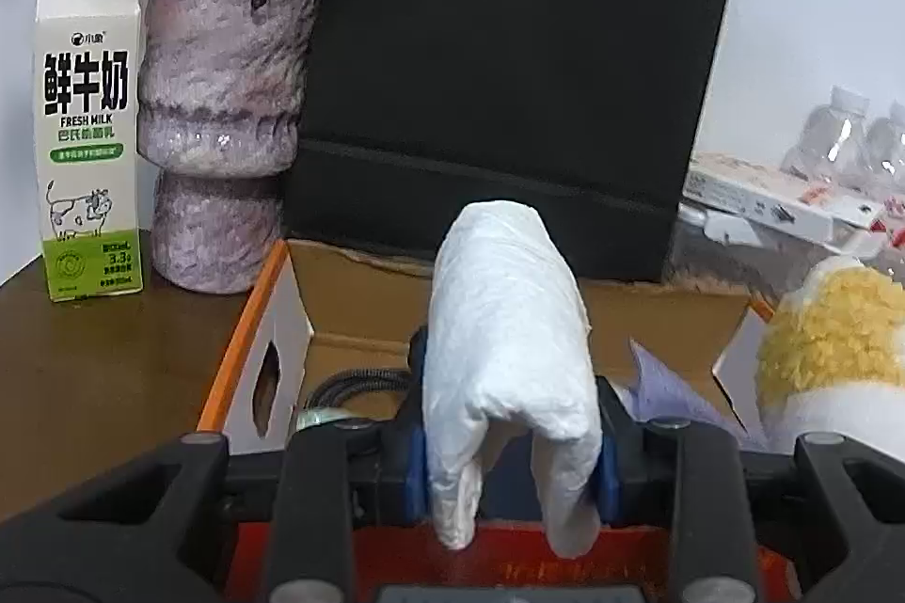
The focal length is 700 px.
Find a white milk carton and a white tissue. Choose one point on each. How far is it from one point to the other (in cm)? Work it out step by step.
White milk carton: at (86, 62), depth ≈ 37.7 cm
White tissue: at (509, 356), depth ≈ 11.4 cm
Gap across the image ≈ 29.6 cm
Depth gap = 37.7 − 11.4 = 26.3 cm
Total distance = √(gap across the image² + depth gap²) = √(29.6² + 26.3²) = 39.6 cm
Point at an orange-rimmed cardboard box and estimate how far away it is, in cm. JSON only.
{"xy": [326, 309], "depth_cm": 44.1}
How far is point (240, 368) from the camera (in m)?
0.30
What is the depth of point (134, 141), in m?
0.42
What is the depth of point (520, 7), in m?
0.42
